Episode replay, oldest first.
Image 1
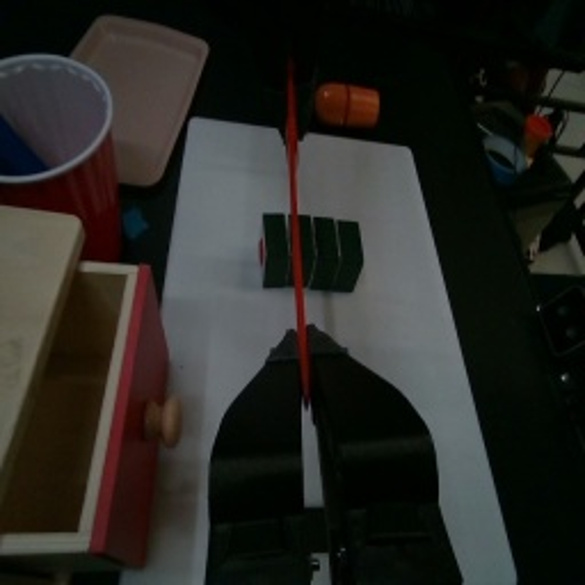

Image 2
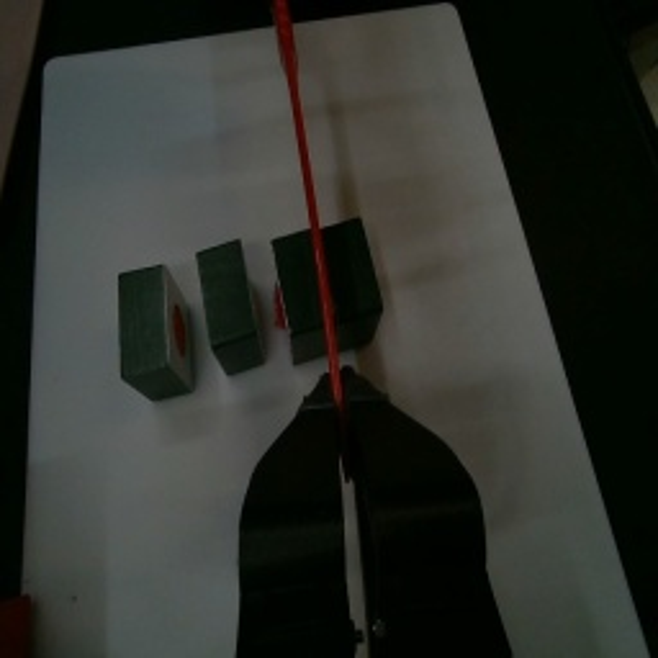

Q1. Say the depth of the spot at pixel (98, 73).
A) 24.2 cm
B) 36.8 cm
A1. A

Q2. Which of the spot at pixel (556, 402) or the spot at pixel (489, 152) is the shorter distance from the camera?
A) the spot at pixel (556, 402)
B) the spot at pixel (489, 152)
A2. A

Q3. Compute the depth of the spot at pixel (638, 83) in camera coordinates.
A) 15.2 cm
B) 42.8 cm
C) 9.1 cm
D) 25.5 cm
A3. D

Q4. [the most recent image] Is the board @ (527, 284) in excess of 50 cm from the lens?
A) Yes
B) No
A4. B

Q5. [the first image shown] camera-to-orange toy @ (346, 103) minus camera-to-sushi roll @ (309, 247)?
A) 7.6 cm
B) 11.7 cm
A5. B

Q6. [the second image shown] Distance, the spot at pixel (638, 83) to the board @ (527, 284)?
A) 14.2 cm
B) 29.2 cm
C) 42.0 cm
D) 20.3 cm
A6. A

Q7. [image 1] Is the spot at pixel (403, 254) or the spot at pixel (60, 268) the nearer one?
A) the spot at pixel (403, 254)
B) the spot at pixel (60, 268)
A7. B

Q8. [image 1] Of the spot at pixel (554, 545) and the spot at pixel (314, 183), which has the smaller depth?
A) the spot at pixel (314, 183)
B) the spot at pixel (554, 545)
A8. B

